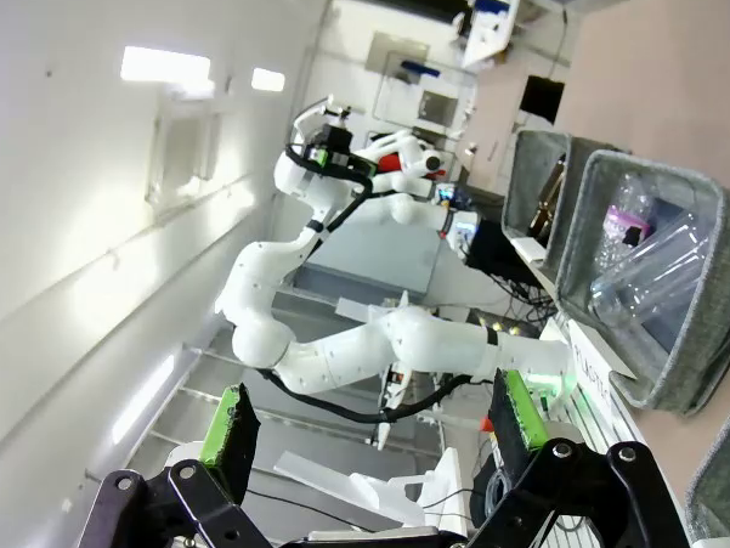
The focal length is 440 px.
(1) Guess how far point (x=142, y=41) is from the lens. I need it in feet.
Solution: Approximately 6.1 feet.
(2) Depth check: which is nearer the camera, point (x=139, y=9) or point (x=603, y=207)?
Solution: Should be point (x=603, y=207).
(3) In the actual world, point (x=227, y=163) is how far from point (x=490, y=490)? I need it in feet.
Solution: Around 10.7 feet.
(4) Estimate the camera's range to point (x=490, y=490). I need it in feet.
Solution: Its depth is about 3.0 feet.
(5) From this vantage point, how far off is point (x=420, y=331)? I need it in feet.
Solution: Looks like 2.9 feet.
(6) How long would a straight line from point (x=142, y=41) to point (x=420, y=331) be? I need it in feet.
Solution: My estimate is 6.8 feet.
(7) closer one? point (x=142, y=86) / point (x=227, y=163)
Solution: Point (x=142, y=86), it seems.
